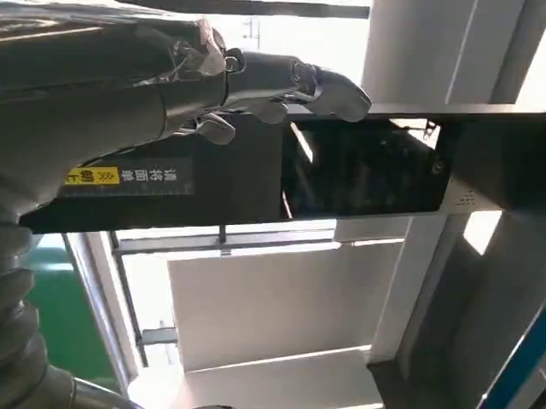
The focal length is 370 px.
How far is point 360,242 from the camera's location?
2.803 metres

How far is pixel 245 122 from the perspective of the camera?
0.392 meters

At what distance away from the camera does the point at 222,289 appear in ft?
8.729

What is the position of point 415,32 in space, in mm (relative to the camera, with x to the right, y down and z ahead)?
(746, -903, 1932)

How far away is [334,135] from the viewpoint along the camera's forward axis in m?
0.415

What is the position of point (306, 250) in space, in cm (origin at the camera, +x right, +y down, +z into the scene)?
(24.4, 33.7, 267.4)

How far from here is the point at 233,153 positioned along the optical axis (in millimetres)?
408

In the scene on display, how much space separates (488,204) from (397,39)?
1737 millimetres

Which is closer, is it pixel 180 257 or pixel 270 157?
pixel 270 157

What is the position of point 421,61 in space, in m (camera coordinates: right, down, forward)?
(0.811, -0.782, 2.017)

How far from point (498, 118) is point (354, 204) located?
19.5 cm

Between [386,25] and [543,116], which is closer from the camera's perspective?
[543,116]

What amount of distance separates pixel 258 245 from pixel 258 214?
7.108 ft

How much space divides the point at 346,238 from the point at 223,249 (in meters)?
0.930

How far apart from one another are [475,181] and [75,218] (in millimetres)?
489

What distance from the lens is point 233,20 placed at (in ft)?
6.804

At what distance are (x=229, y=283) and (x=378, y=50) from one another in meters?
1.776

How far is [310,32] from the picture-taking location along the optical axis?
2.147 meters

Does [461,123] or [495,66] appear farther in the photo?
[495,66]

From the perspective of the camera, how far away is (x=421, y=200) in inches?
18.71

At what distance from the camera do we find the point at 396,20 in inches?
74.65
